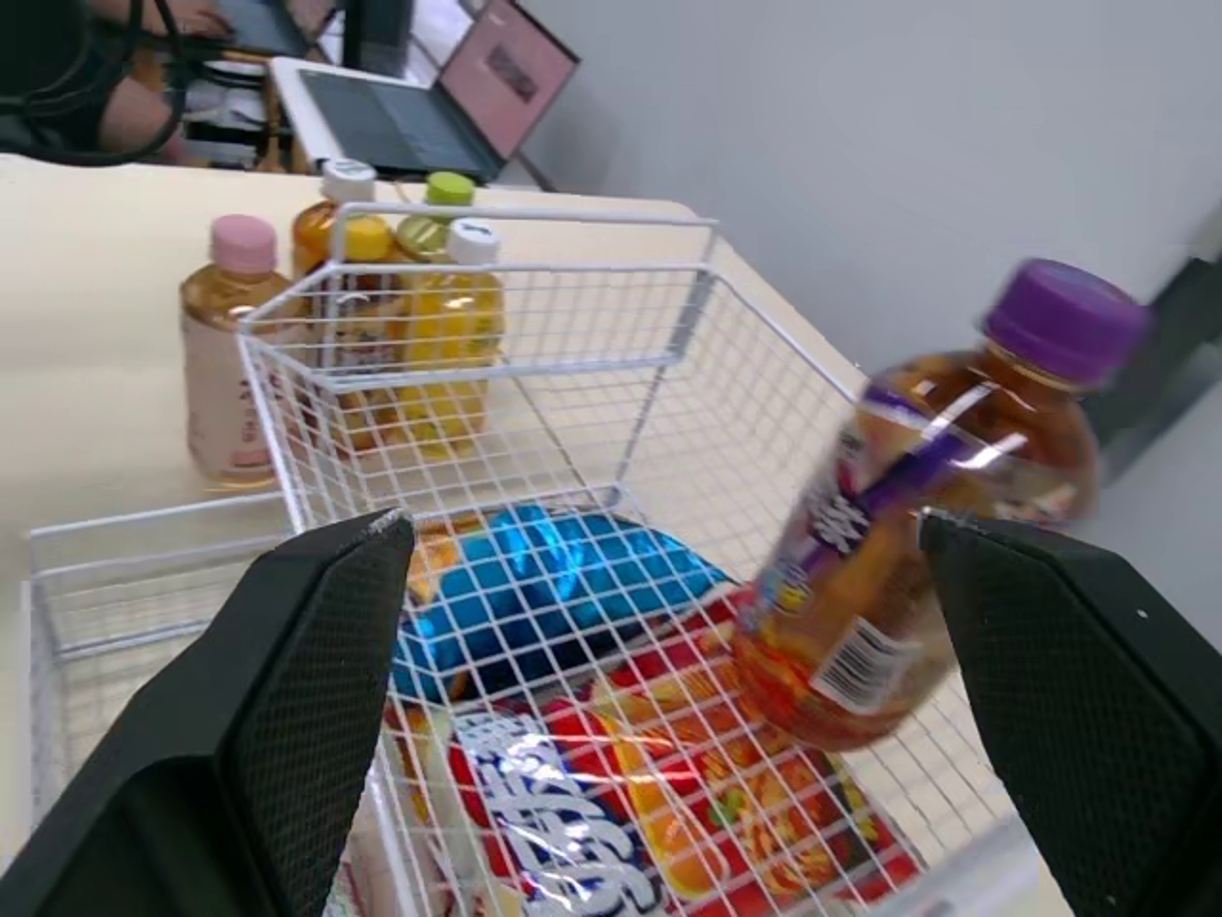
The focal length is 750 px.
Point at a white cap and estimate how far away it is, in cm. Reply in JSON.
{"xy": [350, 180], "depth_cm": 44.8}
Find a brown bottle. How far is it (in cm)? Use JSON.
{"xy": [842, 644], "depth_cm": 23.4}
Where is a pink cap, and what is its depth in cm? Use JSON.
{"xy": [243, 239], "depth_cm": 37.1}
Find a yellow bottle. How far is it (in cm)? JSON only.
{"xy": [455, 325], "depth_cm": 43.7}
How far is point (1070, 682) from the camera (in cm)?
7.2
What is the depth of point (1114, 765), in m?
0.066
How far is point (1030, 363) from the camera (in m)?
0.184
